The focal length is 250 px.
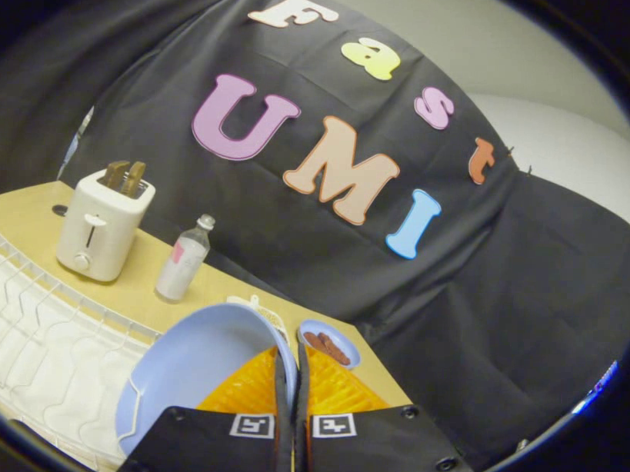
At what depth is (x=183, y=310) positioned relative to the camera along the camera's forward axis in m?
0.441

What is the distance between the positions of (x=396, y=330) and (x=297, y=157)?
100.5cm

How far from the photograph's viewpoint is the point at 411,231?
1.001 meters

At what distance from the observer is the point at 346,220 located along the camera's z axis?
910 millimetres

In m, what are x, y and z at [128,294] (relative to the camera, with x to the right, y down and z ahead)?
(-0.350, 0.125, 0.369)

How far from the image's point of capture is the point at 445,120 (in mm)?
955

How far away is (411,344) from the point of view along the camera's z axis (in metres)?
1.060

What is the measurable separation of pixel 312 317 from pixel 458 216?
33.97 inches

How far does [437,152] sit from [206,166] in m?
0.941

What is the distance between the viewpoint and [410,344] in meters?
1.065

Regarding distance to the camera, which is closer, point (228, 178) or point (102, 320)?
point (102, 320)

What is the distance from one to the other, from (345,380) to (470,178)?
1303 mm

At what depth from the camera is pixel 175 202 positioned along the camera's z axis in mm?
737

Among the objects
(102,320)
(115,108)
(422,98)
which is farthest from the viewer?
(422,98)

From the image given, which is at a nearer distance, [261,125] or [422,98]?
[261,125]

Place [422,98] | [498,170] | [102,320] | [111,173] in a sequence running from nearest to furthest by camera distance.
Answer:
[102,320]
[111,173]
[422,98]
[498,170]

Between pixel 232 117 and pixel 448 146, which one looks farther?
pixel 448 146

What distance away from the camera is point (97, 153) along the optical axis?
0.590 m

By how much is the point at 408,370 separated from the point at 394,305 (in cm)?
39.5

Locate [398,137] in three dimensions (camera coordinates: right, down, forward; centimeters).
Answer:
(33.8, -45.4, 90.0)

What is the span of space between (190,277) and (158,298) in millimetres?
94

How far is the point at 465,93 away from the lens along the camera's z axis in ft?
3.144

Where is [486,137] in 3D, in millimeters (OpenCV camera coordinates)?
(965, -637, 1049)
